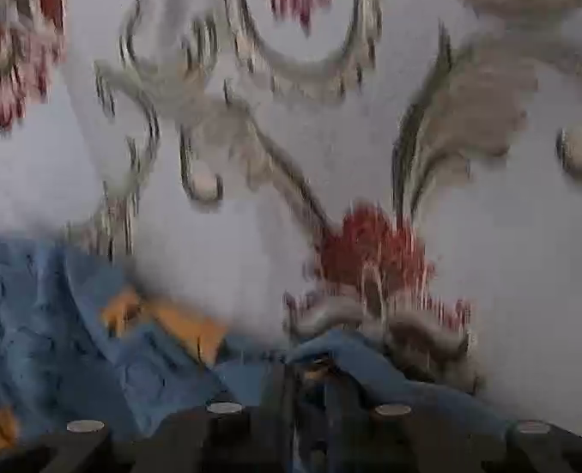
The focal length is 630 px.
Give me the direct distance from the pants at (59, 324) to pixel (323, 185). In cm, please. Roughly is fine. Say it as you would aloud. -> thirteen centimetres
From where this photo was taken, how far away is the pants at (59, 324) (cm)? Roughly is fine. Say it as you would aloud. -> twenty-five centimetres
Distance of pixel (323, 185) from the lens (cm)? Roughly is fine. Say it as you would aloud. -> nineteen centimetres
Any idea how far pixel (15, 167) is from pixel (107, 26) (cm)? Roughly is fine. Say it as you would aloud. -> nine centimetres
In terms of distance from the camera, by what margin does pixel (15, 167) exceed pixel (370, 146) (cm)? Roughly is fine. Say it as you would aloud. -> twelve centimetres
